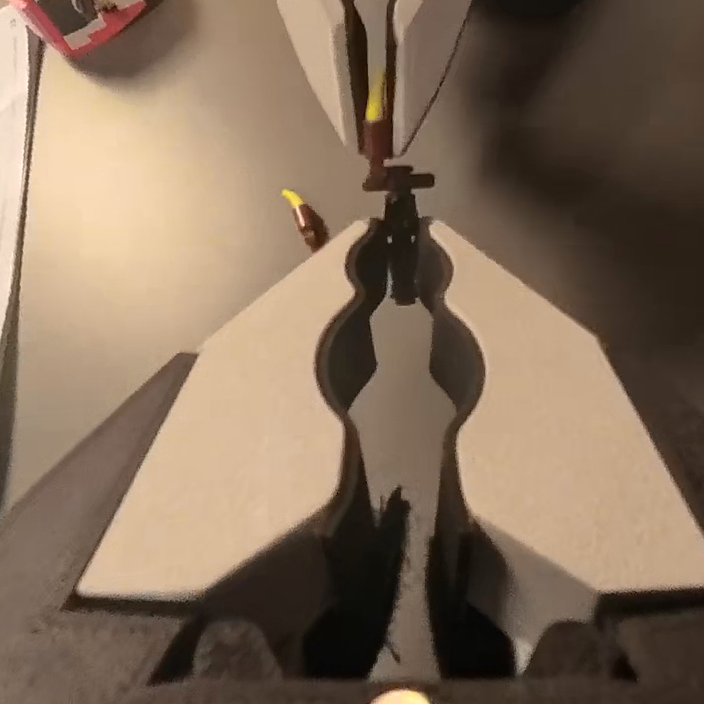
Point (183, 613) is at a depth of 6.7 centimetres.
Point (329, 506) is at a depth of 7.5 centimetres.
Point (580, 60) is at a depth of 19.0 centimetres.
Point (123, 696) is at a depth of 6.1 centimetres.
